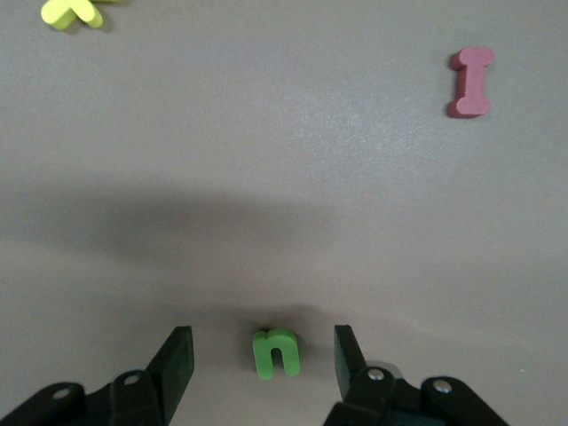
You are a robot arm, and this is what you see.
Point to a small green letter, then give the depth in cm.
Answer: (276, 337), 17.7 centimetres
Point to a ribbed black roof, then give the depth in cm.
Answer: ribbed black roof not found
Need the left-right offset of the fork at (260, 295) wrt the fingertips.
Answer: no fork in this image
